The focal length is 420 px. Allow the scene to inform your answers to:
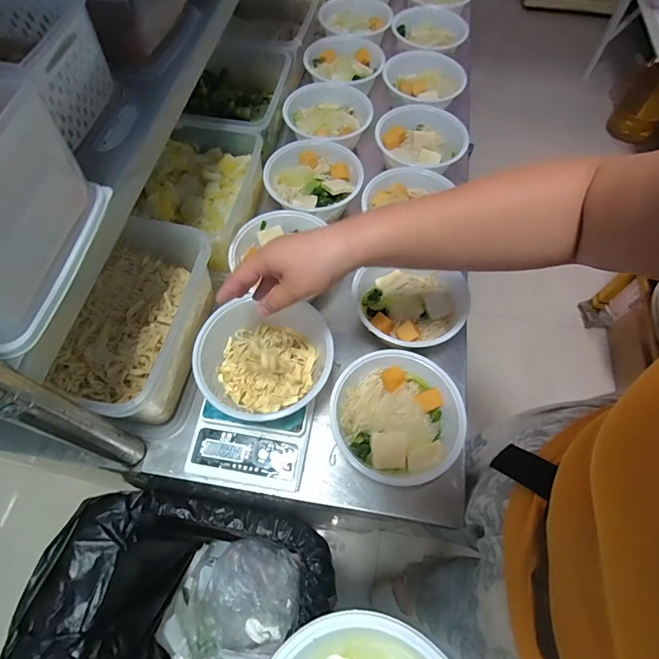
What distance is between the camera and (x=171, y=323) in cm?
55.2

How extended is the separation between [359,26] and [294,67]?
0.31 metres

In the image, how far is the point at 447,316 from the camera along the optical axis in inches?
24.20

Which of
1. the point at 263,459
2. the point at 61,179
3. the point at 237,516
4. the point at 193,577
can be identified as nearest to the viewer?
the point at 61,179

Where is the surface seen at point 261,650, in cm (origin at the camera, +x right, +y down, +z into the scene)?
(-13.2, 62.7, 81.6)

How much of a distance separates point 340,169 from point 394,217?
398 millimetres

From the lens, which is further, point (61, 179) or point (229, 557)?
point (229, 557)

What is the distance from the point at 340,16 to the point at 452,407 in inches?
38.11

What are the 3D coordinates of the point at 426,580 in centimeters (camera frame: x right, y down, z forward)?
(20.4, 52.7, 87.5)

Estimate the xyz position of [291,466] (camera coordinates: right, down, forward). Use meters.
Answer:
(-0.048, 0.176, 0.536)

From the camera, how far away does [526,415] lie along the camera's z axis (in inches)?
20.99

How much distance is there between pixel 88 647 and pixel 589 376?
170.8cm

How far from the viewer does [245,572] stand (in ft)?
2.73

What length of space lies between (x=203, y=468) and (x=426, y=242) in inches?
15.43

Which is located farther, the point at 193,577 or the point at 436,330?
the point at 193,577

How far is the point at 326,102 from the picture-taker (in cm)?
82.1

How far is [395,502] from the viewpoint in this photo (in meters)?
0.54

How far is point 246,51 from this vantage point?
838 millimetres

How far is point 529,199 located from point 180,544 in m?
0.94

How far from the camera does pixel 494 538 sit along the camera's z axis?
408 mm

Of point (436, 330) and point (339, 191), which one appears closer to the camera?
point (436, 330)

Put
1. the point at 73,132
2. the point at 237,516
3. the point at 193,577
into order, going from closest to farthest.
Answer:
1. the point at 73,132
2. the point at 237,516
3. the point at 193,577

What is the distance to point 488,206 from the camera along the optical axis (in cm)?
36.5
